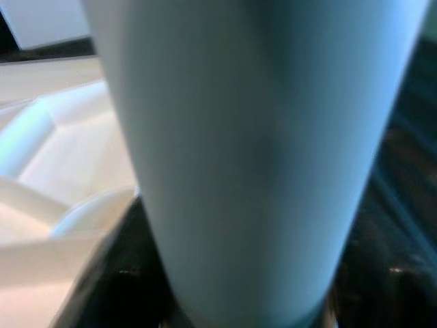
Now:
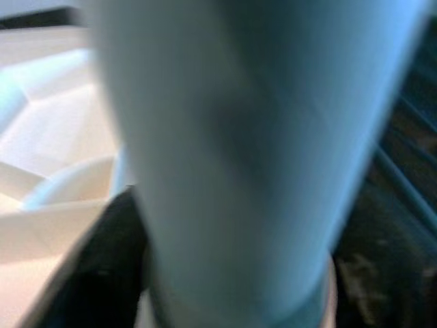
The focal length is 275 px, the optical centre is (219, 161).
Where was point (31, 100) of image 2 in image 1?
[58, 126]
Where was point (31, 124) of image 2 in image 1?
[57, 149]
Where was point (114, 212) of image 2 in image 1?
on the gripper
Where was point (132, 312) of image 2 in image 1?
out of view
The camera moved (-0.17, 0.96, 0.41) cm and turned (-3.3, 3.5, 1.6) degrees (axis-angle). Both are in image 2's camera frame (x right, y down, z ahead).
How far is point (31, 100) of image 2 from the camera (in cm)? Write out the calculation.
Same point in image 1: (58, 126)
Lens distortion: small
Without the rotation = (58, 126) rotated by (3.3, -3.5, -1.6) degrees = (32, 113)
Parallax in y = 113 − 100 = 13 px
Pixels from centre = 113 − 161 = -48 px
Depth = (focal length × move down − pixels from centre × move ahead) ÷ parallax = (275 × 0.96 − (-48) × 0.41) ÷ 13 = (264 − (-19.68)) ÷ 13 = 283.68 ÷ 13 = 21.8 cm
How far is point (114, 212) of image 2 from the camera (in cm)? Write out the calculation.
Same point in image 1: it moves with the camera, so can't triangulate
Depth by eye ≈ 7.4 cm
